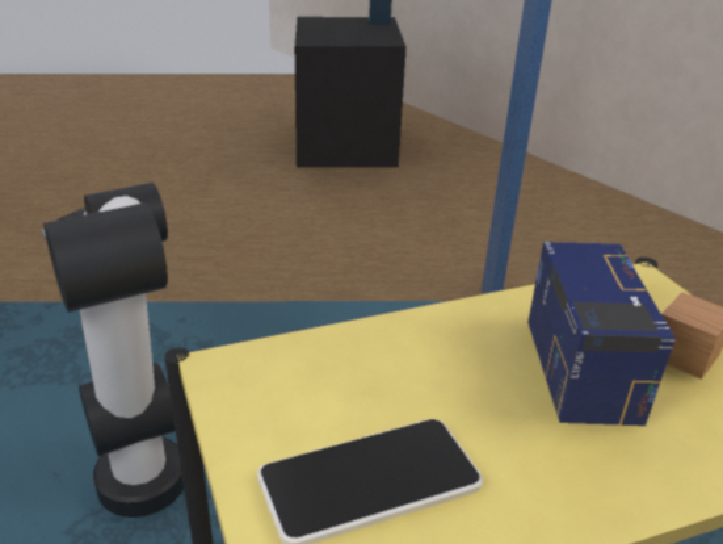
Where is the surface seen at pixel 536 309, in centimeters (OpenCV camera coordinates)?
(14.7, 3.2, 62.2)

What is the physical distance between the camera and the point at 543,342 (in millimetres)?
593

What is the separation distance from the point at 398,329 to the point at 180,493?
411mm

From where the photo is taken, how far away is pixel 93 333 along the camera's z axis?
0.687 m

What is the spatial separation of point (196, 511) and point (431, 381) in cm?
27.7

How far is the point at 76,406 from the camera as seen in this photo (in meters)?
1.000

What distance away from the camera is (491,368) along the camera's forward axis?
0.594m

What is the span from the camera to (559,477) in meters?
0.498

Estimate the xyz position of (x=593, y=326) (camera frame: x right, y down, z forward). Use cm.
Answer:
(15.9, 3.8, 50.7)

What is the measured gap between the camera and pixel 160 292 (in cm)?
270.3

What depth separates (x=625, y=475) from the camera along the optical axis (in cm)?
50.3

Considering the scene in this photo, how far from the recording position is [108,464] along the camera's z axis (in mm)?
867

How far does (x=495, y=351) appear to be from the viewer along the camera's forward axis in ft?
2.012

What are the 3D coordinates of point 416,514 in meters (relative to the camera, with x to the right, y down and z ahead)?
(0.035, 0.156, 0.466)
